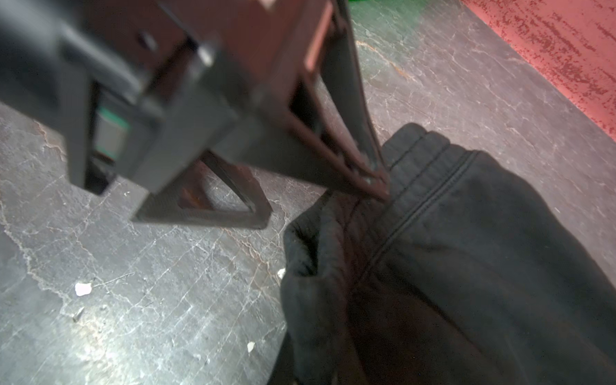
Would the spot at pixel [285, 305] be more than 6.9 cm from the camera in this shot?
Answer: yes
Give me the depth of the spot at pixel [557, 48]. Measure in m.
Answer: about 0.358 m
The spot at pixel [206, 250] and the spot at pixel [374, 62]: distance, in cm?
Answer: about 26.5 cm
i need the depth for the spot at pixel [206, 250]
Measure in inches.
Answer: about 6.3 in
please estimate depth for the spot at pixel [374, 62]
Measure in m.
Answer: about 0.278 m
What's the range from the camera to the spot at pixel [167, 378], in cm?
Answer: about 13.2 cm
